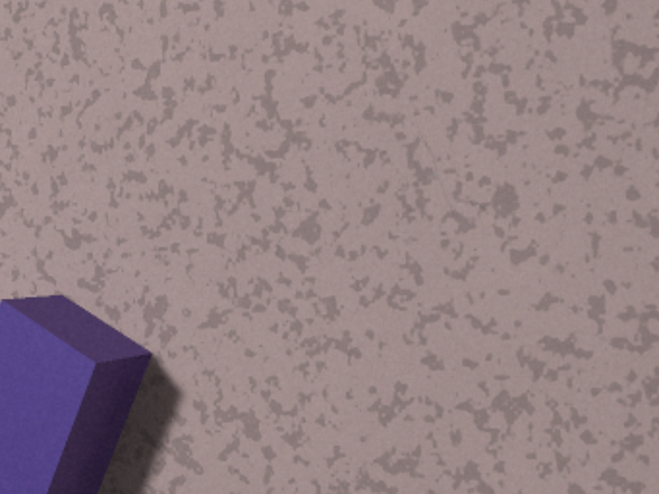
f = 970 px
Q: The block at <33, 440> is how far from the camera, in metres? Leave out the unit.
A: 0.169
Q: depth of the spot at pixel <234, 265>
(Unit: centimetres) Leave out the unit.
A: 16.8
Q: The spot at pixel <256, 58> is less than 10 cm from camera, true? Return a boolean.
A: false
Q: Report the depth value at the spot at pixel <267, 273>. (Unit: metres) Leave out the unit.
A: 0.165
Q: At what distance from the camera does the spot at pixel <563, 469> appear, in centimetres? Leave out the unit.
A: 14.2
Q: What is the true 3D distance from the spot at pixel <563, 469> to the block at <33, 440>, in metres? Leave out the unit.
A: 0.090
